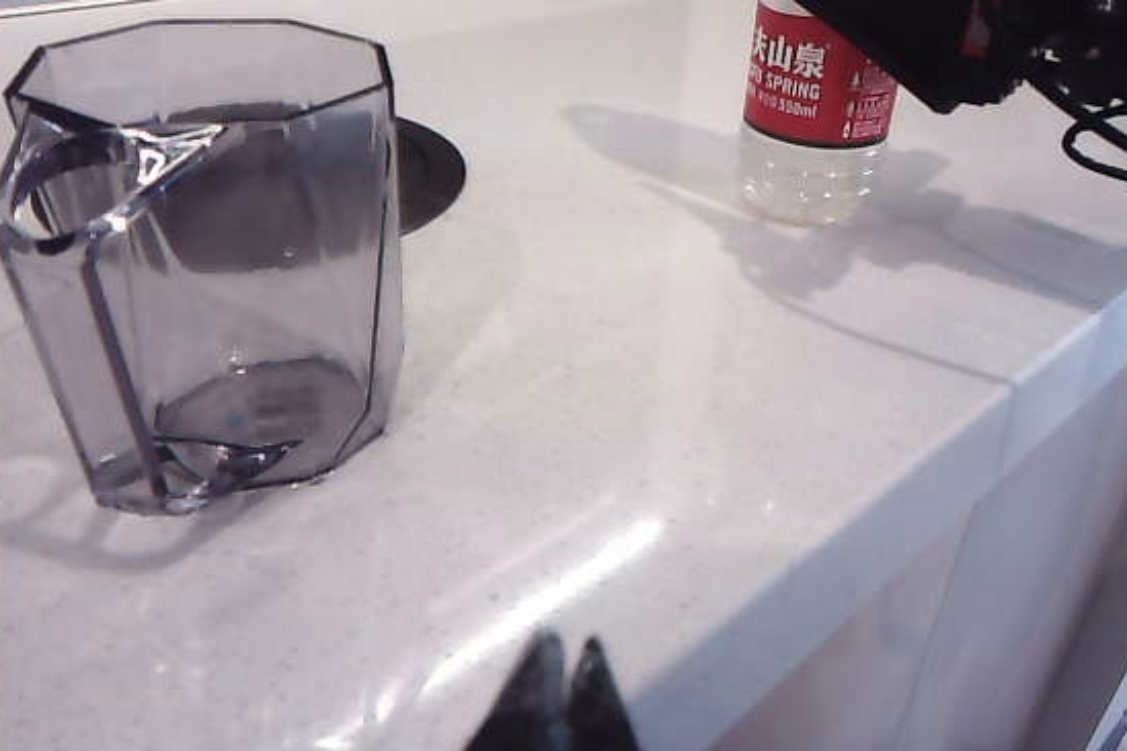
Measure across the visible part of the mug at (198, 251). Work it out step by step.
Real size ≈ 11.9 cm
Endpoints: (182, 22), (216, 499)
Size in the image = √((216 − 182)² + (499 − 22)²) = 478 px
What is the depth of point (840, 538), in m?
0.247
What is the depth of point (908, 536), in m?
0.281
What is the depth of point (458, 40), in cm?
59.0
